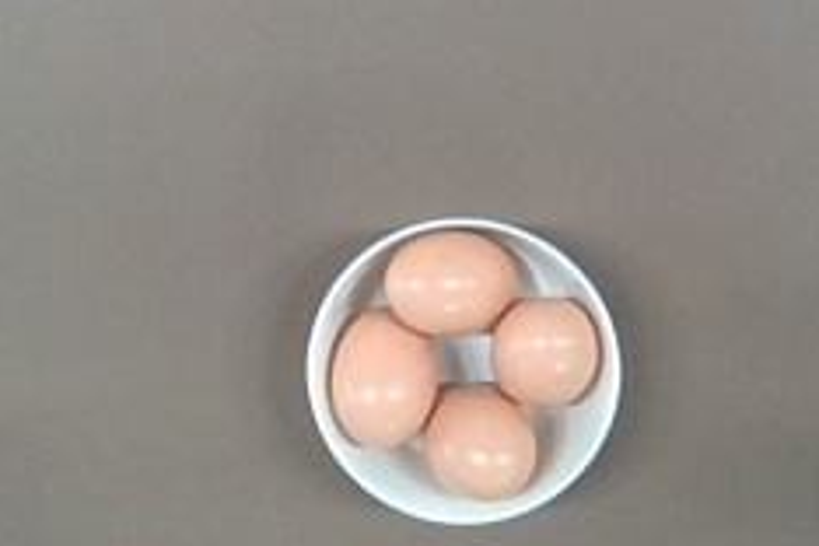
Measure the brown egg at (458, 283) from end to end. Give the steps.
Physical size ≈ 5.0 cm
Edges: (386, 283), (516, 283)
Size in the image = 516 − 386 = 130 px
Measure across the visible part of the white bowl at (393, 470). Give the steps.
Physical size ≈ 12.0 cm
Edges: (309, 371), (621, 371)
Size in the image = 621 − 309 = 312 px
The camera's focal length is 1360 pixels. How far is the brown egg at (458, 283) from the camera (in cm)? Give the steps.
Depth = focal length × physical size ÷ size in the image = 1360 × 5.0 ÷ 130 = 52.3 cm
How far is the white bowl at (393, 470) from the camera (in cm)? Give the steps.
Depth = focal length × physical size ÷ size in the image = 1360 × 12.0 ÷ 312 = 52.3 cm
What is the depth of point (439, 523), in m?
0.57
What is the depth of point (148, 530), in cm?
57.9
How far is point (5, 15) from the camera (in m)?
0.56
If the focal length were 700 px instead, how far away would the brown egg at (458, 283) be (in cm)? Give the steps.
Depth = focal length × physical size ÷ size in the image = 700 × 5.0 ÷ 130 = 26.9 cm
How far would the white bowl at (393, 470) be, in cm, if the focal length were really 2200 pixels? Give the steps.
Depth = focal length × physical size ÷ size in the image = 2200 × 12.0 ÷ 312 = 84.6 cm
